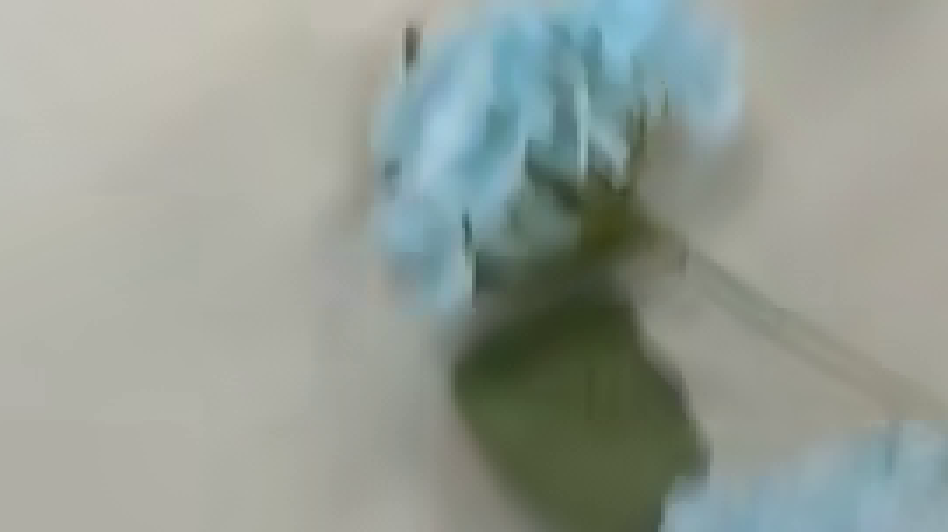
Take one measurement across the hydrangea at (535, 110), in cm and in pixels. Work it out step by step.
True span ≈ 6.7 cm
Opposite edges: (473, 11), (581, 183)
Span in pixels = √((581 − 473)² + (183 − 11)²) = 203 px
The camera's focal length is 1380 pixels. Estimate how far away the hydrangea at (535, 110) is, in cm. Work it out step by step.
Depth = focal length × true span / span in pixels = 1380 × 6.7 / 203 = 45.5 cm
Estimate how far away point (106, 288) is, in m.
0.422
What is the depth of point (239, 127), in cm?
47.0
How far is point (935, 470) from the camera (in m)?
0.376
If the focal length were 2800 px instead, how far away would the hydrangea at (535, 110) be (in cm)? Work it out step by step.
Depth = focal length × true span / span in pixels = 2800 × 6.7 / 203 = 92.4 cm
